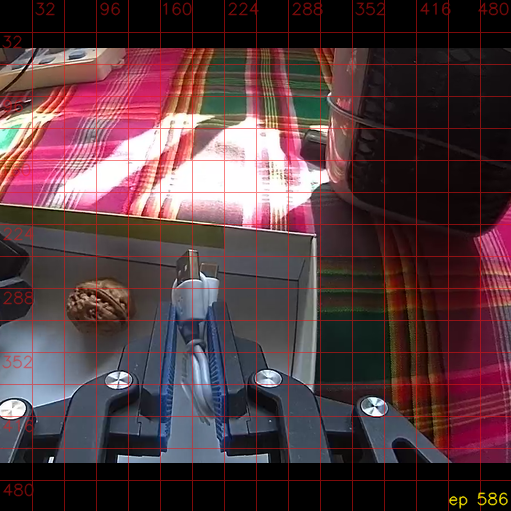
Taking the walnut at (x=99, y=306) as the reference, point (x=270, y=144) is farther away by ten centimetres.
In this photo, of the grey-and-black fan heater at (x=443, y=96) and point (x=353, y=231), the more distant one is point (x=353, y=231).
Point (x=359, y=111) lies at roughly fourteen centimetres from the camera.
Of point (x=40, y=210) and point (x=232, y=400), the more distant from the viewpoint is point (x=40, y=210).
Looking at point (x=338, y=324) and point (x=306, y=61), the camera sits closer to point (x=338, y=324).
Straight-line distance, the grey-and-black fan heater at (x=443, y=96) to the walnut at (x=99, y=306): seventeen centimetres.
